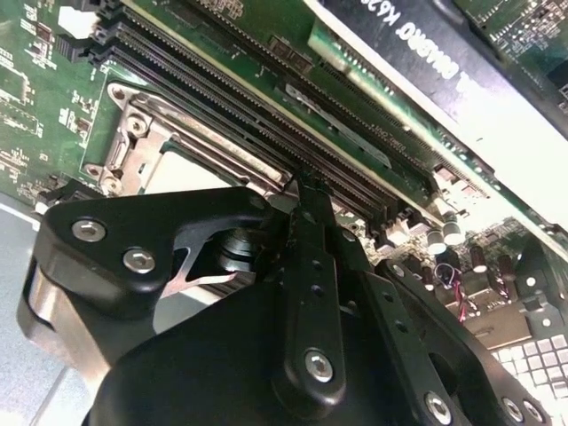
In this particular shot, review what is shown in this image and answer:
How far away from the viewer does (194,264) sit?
4.07 inches

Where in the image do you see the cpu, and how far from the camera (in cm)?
(183,169), 16.2 cm

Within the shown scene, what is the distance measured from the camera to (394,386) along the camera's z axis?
6.7 cm

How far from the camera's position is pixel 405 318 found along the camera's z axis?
84mm

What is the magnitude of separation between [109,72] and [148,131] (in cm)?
2.7

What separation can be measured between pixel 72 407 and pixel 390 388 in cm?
18.4

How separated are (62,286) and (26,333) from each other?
23 millimetres

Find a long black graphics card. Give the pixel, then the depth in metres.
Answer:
[462, 54], 0.052 metres

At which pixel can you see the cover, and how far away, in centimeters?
(183, 134), 15.3 centimeters

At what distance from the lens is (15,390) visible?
6.74 inches

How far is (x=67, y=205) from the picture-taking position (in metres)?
0.074

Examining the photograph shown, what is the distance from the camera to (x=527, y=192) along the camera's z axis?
0.217 ft

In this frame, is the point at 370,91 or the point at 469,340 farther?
the point at 469,340

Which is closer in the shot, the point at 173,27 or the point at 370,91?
the point at 370,91

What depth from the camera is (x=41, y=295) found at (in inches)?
2.82

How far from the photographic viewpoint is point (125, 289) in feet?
0.213

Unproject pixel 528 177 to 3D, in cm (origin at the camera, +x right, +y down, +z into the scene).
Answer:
(4.5, -0.6, 6.4)

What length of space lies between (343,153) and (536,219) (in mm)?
56

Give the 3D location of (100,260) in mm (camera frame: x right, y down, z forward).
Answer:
(-34, 9, 67)

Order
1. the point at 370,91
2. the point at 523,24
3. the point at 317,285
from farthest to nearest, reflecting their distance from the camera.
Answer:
1. the point at 523,24
2. the point at 317,285
3. the point at 370,91
